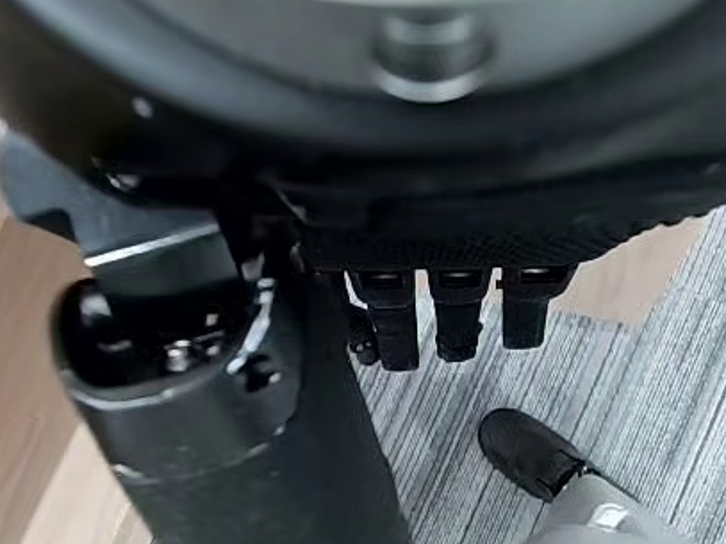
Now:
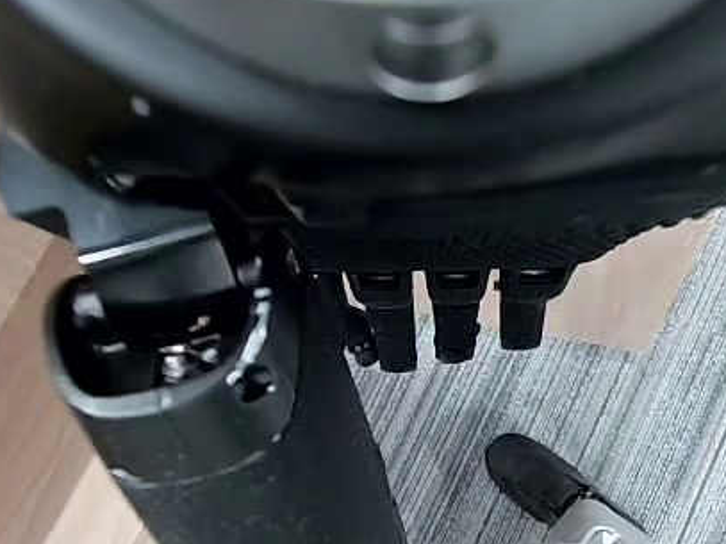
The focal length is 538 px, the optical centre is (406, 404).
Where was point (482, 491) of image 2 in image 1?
[475, 468]
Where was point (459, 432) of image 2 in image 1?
[450, 408]
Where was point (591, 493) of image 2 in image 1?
[587, 467]
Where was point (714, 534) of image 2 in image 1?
[709, 504]
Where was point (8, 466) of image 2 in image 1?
out of view
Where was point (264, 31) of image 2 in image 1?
on the gripper
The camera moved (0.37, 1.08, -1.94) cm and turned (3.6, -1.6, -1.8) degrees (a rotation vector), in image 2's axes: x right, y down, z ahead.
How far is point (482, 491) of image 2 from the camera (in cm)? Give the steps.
Same point in image 1: (475, 468)
Lens distortion: small
With the camera's turn undone = (475, 468) rotated by (-3.6, 1.6, 1.8) degrees = (488, 505)
Parallax in y = 505 − 491 = 14 px
Pixels from centre = 505 − 404 = 101 px
Depth = (focal length × move down − pixels from centre × move ahead) / parallax = (538 × 1.08 − 101 × (-1.94)) / 14 = (581.04 − (-195.94)) / 14 = 776.98 / 14 = 55.5 cm
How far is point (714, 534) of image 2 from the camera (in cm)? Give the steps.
Same point in image 1: (709, 504)
Lens distortion: small
With the camera's turn undone = (709, 504) rotated by (-3.6, 1.6, 1.8) degrees = (730, 551)
Parallax in y = 551 − 534 = 17 px
Pixels from centre = 551 − 404 = 147 px
Depth = (focal length × move down − pixels from centre × move ahead) / parallax = (538 × 1.08 − 147 × (-1.94)) / 17 = (581.04 − (-285.18)) / 17 = 866.22 / 17 = 51.0 cm
